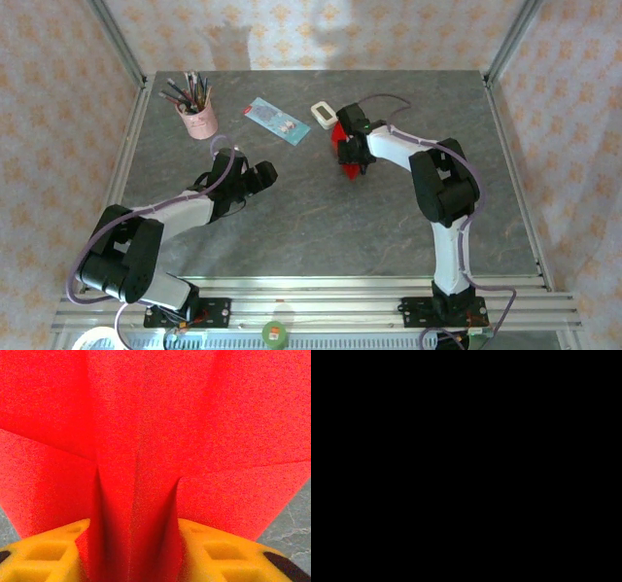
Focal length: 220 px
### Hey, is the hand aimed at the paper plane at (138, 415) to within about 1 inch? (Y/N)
N

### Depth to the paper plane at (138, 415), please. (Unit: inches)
About 2.9 inches from the camera.

